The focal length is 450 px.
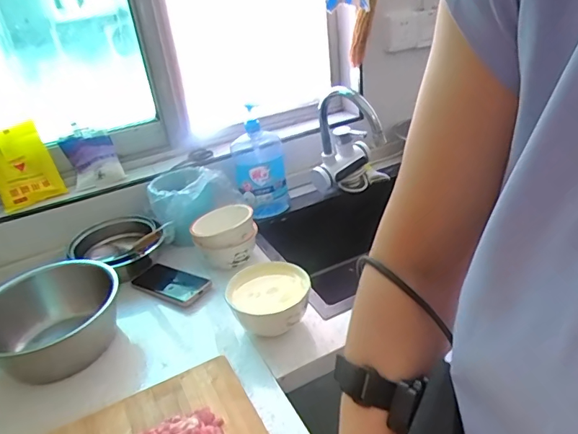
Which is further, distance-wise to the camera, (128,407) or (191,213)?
(191,213)

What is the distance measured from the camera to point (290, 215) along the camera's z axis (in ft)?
3.68

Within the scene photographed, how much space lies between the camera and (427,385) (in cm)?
31.6

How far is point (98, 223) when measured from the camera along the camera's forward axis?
969 mm

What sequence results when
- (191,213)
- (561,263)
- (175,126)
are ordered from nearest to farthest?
(561,263) → (191,213) → (175,126)

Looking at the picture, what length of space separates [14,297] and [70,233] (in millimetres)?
212

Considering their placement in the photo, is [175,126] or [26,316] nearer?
[26,316]

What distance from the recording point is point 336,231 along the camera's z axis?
1.12m

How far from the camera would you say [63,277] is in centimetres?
80.4

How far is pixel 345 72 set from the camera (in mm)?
1259

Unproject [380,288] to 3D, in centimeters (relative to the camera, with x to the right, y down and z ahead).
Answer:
(7.2, 5.6, 35.2)

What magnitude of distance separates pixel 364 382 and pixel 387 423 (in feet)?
0.11

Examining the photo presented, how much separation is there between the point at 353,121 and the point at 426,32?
0.936 feet

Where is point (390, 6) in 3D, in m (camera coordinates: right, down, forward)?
(0.256, -0.527, 1.126)

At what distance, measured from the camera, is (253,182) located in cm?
104.9

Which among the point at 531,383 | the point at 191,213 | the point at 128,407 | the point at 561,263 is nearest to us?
the point at 561,263

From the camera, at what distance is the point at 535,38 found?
198 millimetres

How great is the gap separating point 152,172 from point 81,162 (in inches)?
5.84

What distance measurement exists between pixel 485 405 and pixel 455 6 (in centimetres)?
22.8

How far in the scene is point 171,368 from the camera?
0.73 meters

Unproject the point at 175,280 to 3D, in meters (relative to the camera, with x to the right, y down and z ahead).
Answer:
(-0.251, 0.141, 0.993)

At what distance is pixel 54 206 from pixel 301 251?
1.801 ft

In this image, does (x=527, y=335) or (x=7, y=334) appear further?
(x=7, y=334)
